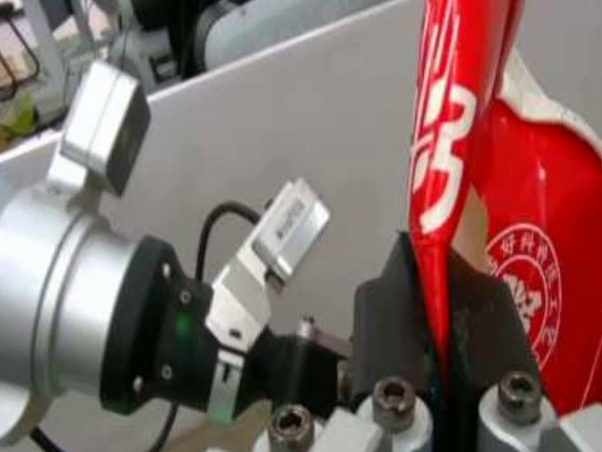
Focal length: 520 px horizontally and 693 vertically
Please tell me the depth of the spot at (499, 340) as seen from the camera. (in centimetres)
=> The camera is 9.8 cm from the spot at (499, 340).
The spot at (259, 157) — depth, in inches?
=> Maybe 30.4 in.
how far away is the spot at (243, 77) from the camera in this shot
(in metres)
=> Depth: 0.735 m.
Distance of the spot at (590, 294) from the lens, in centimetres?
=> Its depth is about 14.5 cm.
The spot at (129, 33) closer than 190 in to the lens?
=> yes
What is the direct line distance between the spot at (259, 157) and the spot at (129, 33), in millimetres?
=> Looks like 2042 mm.
